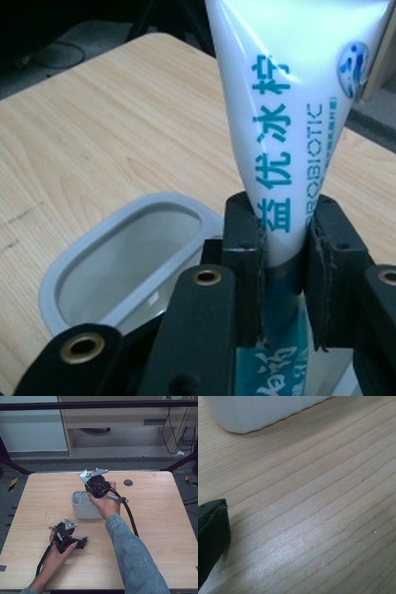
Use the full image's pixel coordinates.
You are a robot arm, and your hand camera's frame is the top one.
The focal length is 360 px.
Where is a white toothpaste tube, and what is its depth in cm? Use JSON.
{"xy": [286, 100], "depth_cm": 7.7}
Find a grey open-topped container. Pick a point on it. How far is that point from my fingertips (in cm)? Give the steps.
Where the fingertips would meet: pixel (274, 219), depth ≈ 11.2 cm
Grey open-topped container: pixel (121, 266), depth ≈ 17.4 cm
Forward = object depth - fingertip depth = 17.4 - 11.2 = 6.2 cm
Right of the fingertips ≈ -7.0 cm
Down from the fingertips ≈ 2.7 cm
Total distance = sqrt(forward^2 + right^2 + down^2) = sqrt(6.2^2 + (-7.0)^2 + 2.7^2) = 9.7 cm
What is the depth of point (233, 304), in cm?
6.4
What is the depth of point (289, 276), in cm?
9.3
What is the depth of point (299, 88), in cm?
7.6
